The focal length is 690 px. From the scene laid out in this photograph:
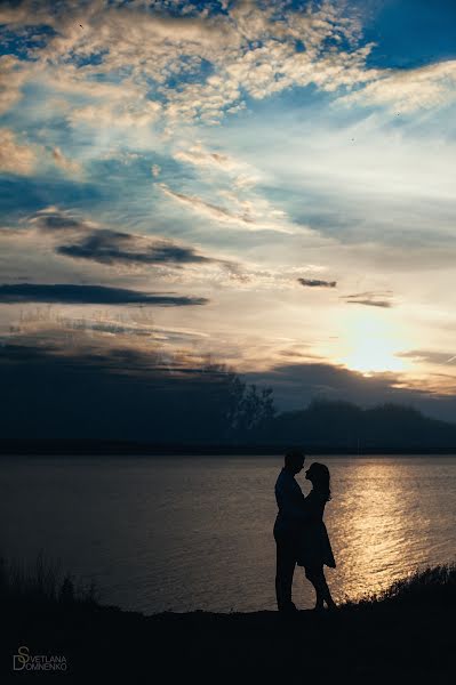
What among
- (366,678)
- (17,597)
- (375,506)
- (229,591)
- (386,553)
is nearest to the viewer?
(366,678)

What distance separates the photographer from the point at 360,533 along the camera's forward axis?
52969mm

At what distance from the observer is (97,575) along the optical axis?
3100 cm

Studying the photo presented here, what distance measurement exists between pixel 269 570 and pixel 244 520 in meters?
26.6

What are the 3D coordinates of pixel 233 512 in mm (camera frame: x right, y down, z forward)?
(555, 16482, 66562)

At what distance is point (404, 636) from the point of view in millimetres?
10906

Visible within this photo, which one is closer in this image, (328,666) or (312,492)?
(328,666)

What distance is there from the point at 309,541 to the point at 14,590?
31.5 feet

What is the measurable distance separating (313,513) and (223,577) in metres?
21.0

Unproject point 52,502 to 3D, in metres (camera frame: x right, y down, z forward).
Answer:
(-18.67, 17.03, 72.69)

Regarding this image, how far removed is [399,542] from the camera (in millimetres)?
46375

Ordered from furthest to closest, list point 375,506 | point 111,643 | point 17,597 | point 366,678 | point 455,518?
1. point 375,506
2. point 455,518
3. point 17,597
4. point 111,643
5. point 366,678

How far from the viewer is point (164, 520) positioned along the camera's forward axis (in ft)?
194

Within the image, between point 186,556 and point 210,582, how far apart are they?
8.63m

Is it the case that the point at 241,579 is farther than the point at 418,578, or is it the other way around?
the point at 241,579

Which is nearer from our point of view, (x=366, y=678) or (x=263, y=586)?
(x=366, y=678)

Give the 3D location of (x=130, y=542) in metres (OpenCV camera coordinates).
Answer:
(-6.17, 12.73, 43.50)

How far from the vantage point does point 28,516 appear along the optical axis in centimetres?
5788

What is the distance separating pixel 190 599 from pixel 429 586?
11.9 metres

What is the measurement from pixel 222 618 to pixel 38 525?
137ft

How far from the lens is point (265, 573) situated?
31.5 meters

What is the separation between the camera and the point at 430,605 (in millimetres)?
14109

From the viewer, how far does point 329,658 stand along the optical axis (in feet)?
31.7
